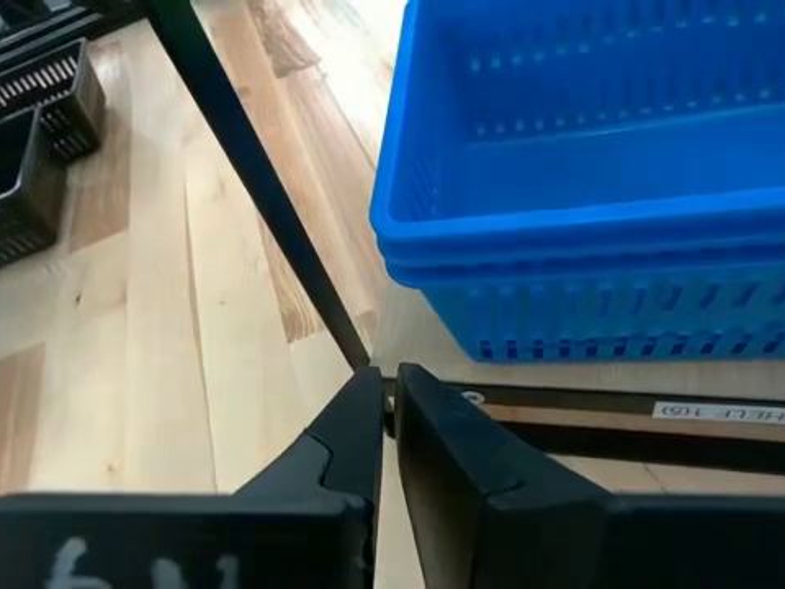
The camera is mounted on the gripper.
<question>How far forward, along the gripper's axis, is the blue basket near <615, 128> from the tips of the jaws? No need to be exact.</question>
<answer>Still 5 in.</answer>
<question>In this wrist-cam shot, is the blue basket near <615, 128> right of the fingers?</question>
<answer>Yes</answer>
